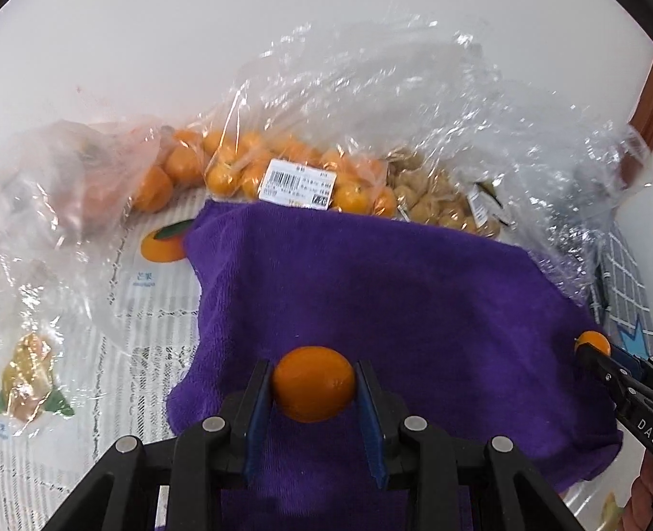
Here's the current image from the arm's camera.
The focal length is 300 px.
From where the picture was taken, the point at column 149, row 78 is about 214 mm away.
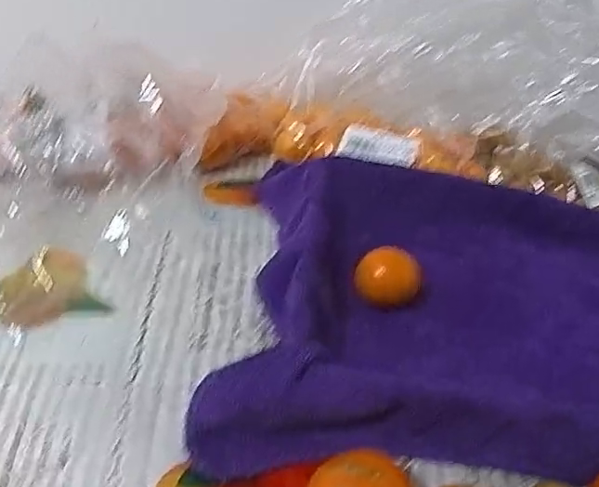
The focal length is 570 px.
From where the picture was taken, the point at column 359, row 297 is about 307 mm away.
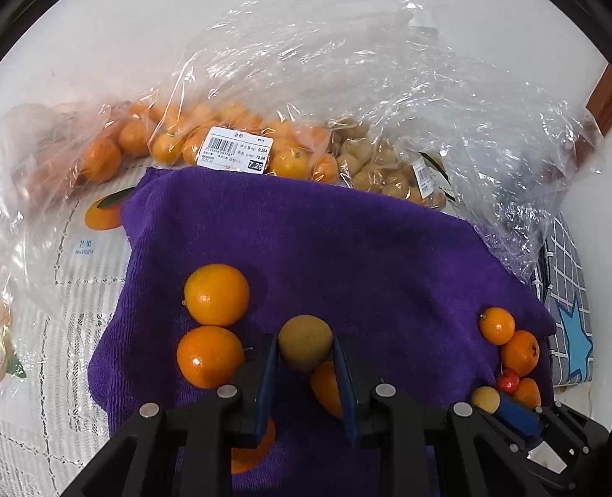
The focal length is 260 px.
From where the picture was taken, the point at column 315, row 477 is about 97 mm away.
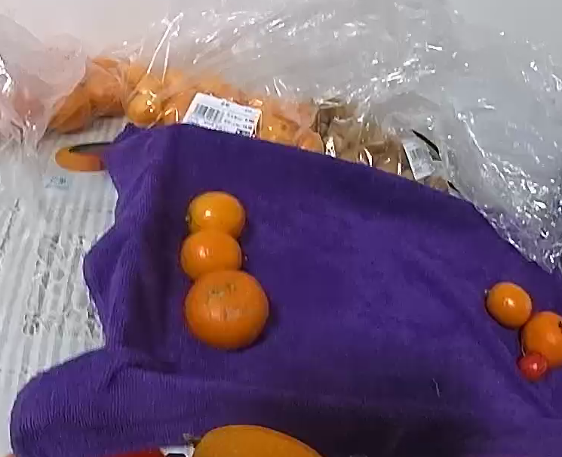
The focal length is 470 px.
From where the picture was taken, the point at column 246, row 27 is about 383 mm away.
